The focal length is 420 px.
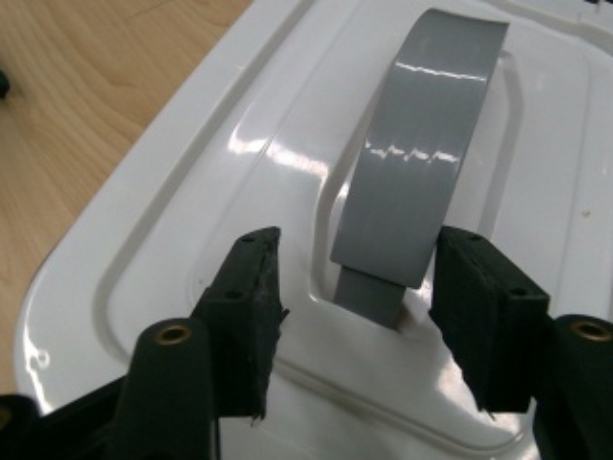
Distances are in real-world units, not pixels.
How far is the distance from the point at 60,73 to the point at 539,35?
0.349 m

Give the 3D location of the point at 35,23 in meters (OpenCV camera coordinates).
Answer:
(-0.220, -0.168, 0.345)

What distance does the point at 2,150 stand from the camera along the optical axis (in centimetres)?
29.3

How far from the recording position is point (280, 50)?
0.250m

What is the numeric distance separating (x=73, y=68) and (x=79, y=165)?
0.306ft

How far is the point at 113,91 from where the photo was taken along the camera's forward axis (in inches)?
12.58

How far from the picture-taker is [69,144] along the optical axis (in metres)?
0.297

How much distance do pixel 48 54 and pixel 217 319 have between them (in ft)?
1.156

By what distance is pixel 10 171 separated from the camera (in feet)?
0.937

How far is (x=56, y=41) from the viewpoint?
338 millimetres

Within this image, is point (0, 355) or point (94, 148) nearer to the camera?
point (0, 355)

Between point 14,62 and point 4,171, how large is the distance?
4.00 inches

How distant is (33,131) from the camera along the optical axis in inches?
11.83

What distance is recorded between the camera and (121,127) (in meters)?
0.305

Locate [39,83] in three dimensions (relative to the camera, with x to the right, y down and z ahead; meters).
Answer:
(-0.201, -0.110, 0.319)
